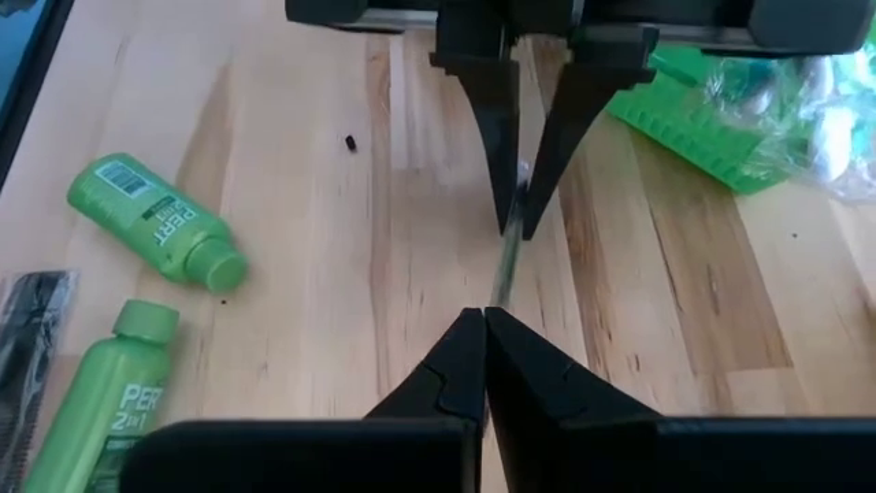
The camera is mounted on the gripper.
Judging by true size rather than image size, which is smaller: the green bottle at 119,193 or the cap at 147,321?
the cap
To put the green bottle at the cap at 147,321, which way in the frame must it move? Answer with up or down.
down
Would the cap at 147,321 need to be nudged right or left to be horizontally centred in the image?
right
